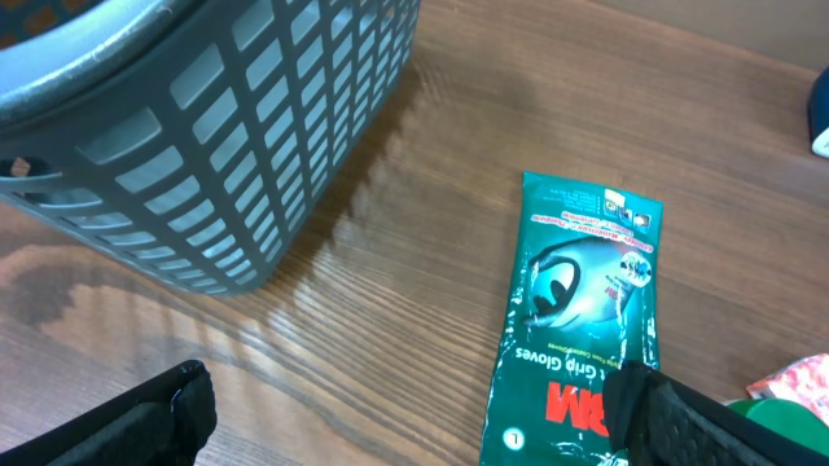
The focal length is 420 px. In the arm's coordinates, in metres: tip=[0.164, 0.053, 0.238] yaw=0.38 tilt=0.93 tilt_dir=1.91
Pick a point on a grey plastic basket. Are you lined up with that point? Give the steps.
Grey plastic basket: at (185, 131)
Where the gripper would land if it went straight down: (392, 429)
Error right in the image ≈ -0.089 m
Error up in the image ≈ 0.098 m
Image right, in the arm's axes = (cos(yaw), sin(yaw)) = (cos(0.38), sin(0.38)) = (0.929, 0.371)
Image up, in the arm's axes = (-sin(yaw), cos(yaw)) = (-0.371, 0.929)
Move = error right × image right + error up × image up = -0.089 × (0.929, 0.371) + 0.098 × (-0.371, 0.929) = (-0.119, 0.058) m
Target = tip + move = (0.164, 0.053) + (-0.119, 0.058) = (0.045, 0.111) m
Distance to move = √((-0.119)² + 0.058²) = 0.132 m
Lined up (within 0.02 m)? 0.132 ≥ 0.02, so no
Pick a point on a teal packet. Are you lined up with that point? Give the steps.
Teal packet: at (579, 322)
Where the gripper would land if it went straight down: (392, 429)
Error right in the image ≈ 0.156 m
Error up in the image ≈ 0.082 m
Image right, in the arm's axes = (cos(yaw), sin(yaw)) = (cos(0.38), sin(0.38)) = (0.929, 0.371)
Image up, in the arm's axes = (-sin(yaw), cos(yaw)) = (-0.371, 0.929)
Move = error right × image right + error up × image up = 0.156 × (0.929, 0.371) + 0.082 × (-0.371, 0.929) = (0.115, 0.134) m
Target = tip + move = (0.164, 0.053) + (0.115, 0.134) = (0.279, 0.187) m
Distance to move = √(0.115² + 0.134²) = 0.177 m
Lined up (within 0.02 m)? 0.177 ≥ 0.02, so no
